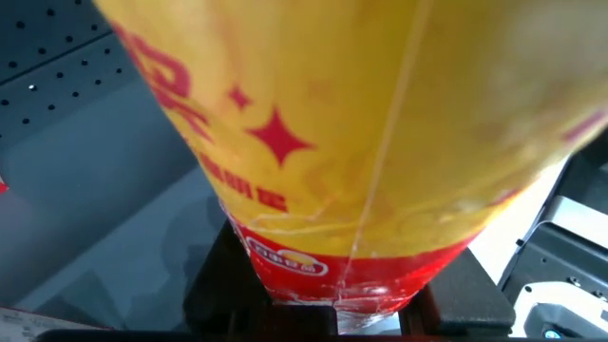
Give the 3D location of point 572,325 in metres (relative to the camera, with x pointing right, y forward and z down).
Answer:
(0.355, 0.402, 0.198)

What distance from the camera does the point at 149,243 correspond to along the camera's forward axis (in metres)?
0.239

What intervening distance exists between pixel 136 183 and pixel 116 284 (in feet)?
0.278

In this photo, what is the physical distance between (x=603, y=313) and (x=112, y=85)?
656 millimetres

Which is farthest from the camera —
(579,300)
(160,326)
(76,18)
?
(579,300)

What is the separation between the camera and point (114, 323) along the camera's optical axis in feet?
0.684

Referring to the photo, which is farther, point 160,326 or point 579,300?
point 579,300

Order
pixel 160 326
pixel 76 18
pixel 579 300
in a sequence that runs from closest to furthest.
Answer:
1. pixel 160 326
2. pixel 76 18
3. pixel 579 300

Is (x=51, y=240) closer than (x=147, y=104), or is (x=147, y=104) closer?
(x=51, y=240)

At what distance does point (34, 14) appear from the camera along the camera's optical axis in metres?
0.255

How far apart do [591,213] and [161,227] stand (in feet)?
1.858

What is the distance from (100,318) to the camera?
0.686ft

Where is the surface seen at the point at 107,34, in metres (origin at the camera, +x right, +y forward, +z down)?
(-0.195, 0.305, -0.140)

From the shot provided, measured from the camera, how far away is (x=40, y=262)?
0.226m

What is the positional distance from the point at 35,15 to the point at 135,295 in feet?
0.809

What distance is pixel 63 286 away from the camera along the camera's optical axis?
0.717 ft

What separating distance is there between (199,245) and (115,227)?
7.1 centimetres

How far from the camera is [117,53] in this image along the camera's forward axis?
1.055 ft

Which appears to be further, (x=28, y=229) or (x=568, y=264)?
(x=568, y=264)

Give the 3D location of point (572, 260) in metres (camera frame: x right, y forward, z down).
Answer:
(0.383, 0.434, 0.122)

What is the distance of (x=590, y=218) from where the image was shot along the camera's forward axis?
0.439 meters

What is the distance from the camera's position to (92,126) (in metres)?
0.300
